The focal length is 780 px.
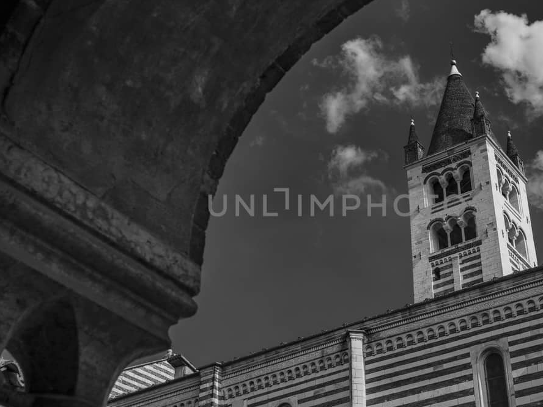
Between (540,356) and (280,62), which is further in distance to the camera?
(540,356)

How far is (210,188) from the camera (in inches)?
154

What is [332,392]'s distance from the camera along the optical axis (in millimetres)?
23110

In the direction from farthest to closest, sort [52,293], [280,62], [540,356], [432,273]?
[432,273] > [540,356] > [280,62] > [52,293]

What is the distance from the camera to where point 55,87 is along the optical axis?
3324 mm

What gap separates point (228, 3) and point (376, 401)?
65.2ft

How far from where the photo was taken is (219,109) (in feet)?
12.8

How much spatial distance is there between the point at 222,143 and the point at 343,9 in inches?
35.5

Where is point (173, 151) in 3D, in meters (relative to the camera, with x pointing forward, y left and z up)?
(3.80, 0.46, 0.25)

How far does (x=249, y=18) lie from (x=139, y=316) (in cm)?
146

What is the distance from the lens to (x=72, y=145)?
11.2 ft

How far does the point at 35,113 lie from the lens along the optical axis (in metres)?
3.27

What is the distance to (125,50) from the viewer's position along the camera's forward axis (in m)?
3.51

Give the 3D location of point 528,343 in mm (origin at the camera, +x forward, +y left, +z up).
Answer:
(19818, -6640, -3645)

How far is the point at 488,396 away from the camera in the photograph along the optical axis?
20209mm

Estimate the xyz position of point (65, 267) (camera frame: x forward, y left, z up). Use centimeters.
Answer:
(325, 82, -26)

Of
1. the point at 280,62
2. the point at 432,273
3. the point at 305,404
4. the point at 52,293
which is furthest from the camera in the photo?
the point at 432,273

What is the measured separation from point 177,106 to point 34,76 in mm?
747

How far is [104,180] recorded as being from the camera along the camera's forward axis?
3.52 meters

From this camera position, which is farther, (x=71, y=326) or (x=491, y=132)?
(x=491, y=132)

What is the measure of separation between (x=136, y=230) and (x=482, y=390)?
60.4 feet

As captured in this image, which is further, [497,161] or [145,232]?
[497,161]

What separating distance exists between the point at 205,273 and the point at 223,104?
779 inches
